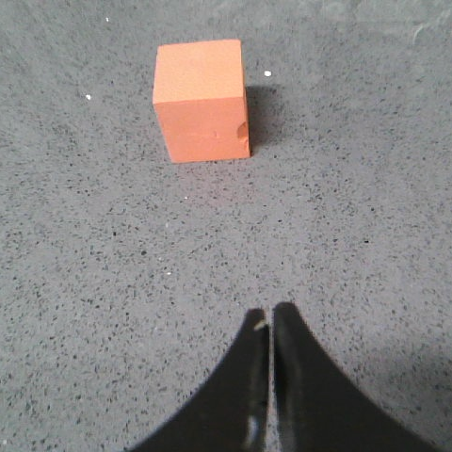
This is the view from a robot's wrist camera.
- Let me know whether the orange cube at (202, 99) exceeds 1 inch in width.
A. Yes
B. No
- A.
